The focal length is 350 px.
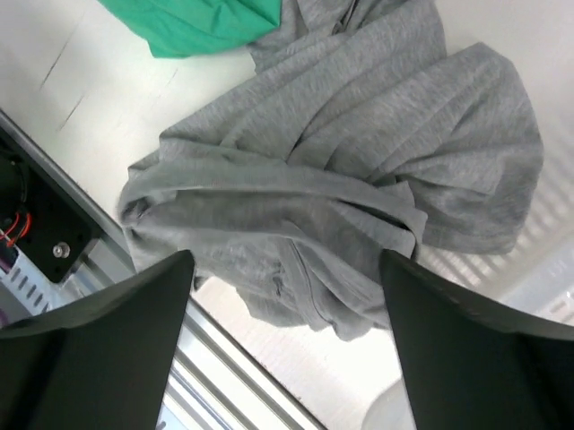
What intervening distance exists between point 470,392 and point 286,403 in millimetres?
242

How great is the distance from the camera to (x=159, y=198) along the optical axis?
0.735ft

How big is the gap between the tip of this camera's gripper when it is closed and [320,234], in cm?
6.6

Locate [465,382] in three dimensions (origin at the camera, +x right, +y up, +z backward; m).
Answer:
(0.041, -0.037, -0.079)

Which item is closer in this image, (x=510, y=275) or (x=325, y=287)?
(x=325, y=287)

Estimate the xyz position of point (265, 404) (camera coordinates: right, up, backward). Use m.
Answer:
(-0.019, -0.155, -0.291)

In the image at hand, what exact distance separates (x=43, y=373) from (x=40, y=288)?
336 millimetres

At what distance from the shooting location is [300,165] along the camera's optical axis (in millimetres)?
231

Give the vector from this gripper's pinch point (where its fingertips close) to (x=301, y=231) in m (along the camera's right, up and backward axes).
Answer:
(0.010, 0.010, -0.063)

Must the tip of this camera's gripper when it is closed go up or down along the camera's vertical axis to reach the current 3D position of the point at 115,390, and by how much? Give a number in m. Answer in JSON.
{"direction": "down", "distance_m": 0.025}

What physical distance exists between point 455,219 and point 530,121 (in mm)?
77

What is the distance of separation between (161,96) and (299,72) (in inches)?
5.09

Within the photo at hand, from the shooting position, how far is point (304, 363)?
281 millimetres

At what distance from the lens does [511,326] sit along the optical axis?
7.1 cm

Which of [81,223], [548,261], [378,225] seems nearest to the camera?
[378,225]

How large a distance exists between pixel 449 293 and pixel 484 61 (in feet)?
0.565

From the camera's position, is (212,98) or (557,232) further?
(212,98)

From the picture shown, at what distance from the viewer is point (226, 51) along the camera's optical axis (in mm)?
275

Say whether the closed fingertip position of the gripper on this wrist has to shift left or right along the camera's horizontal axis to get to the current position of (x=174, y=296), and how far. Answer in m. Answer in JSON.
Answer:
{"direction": "left", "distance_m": 0.041}

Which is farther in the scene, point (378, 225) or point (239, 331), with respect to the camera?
point (239, 331)

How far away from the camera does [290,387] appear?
28.6 cm

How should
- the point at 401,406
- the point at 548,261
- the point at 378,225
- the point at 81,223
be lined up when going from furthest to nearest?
the point at 81,223 > the point at 401,406 > the point at 548,261 > the point at 378,225

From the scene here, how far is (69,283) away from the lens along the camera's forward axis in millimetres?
322

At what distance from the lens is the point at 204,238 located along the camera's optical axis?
232 millimetres

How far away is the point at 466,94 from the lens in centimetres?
21.0

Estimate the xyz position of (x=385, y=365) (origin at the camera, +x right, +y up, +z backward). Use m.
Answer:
(0.074, -0.112, -0.267)

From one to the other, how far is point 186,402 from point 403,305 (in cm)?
26.2
